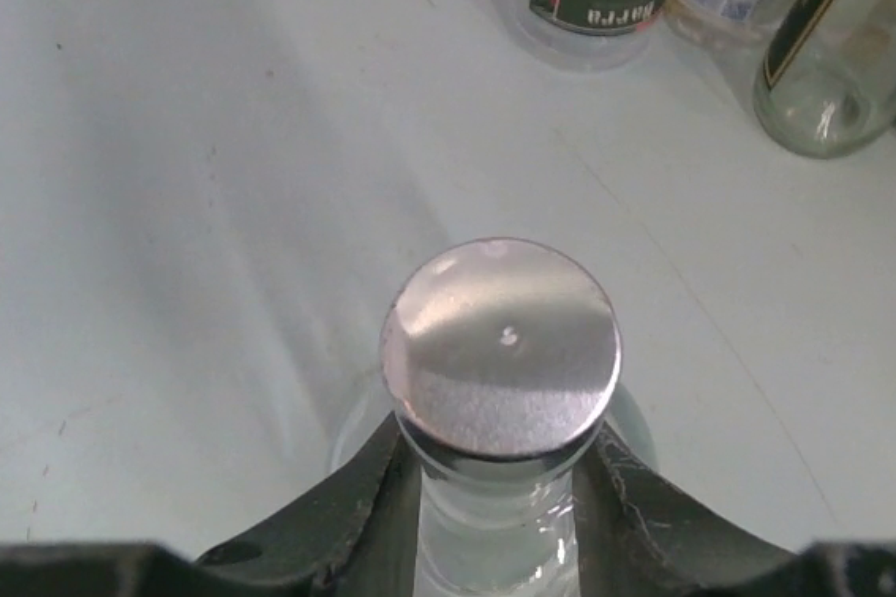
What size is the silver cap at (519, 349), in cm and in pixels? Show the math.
Real span ≈ 3.2 cm
Endpoints: (381, 349), (620, 349)
Span in the image = 620 - 381 = 239 px
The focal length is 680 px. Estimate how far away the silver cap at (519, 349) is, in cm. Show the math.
Distance = focal length × real span / span in the image = 680 × 3.2 / 239 = 9.1 cm
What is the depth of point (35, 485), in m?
0.296
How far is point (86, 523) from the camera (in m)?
0.293
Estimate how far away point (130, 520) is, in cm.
29.5
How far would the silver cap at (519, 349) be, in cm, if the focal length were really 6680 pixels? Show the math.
Distance = focal length × real span / span in the image = 6680 × 3.2 / 239 = 89.4 cm
